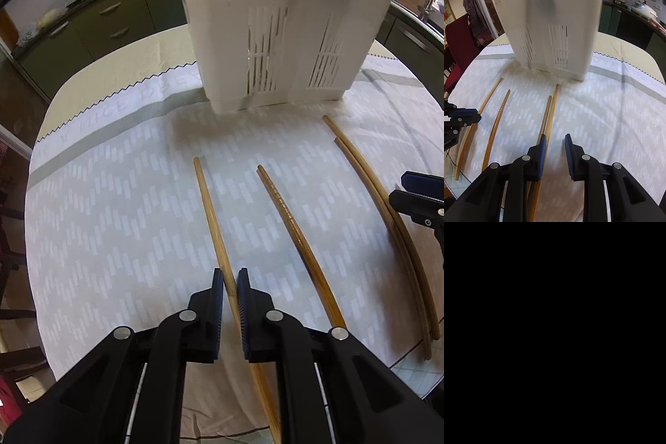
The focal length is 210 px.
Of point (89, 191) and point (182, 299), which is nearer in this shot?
point (182, 299)

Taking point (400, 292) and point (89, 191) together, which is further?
point (89, 191)

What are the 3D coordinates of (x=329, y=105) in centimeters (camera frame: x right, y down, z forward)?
(10.0, -11.1, 15.7)

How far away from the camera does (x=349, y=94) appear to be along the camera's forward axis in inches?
6.28

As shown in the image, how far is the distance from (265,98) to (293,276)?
0.458ft

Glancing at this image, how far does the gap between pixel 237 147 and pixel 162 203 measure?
0.07 meters

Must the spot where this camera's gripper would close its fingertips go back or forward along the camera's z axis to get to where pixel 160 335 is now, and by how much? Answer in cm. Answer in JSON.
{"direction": "back", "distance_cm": 6.7}

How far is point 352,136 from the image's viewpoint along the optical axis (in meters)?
0.15

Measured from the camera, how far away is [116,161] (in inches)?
6.31

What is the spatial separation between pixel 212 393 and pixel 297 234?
12.7cm

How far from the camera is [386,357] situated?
3.96 inches

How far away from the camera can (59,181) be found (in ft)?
0.54

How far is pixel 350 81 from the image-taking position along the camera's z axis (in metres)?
0.13

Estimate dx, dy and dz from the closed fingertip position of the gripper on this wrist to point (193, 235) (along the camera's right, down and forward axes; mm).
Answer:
(-23, -27, 8)

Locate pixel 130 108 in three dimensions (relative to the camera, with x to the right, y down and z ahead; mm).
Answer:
(-94, -114, 176)

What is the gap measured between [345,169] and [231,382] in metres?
0.18

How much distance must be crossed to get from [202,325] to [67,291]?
0.463ft

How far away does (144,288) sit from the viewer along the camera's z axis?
5.22 inches

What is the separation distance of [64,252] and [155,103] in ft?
0.53

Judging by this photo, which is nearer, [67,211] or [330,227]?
[330,227]

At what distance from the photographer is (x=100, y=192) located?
0.507ft

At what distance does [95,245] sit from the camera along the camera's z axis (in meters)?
0.14

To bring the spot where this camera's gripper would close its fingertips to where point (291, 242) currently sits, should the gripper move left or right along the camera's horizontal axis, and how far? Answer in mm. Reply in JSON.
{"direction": "right", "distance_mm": 41}

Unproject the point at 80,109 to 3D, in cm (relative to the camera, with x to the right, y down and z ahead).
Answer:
(-17.6, -13.9, 18.9)

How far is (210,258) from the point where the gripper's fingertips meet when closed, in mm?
18
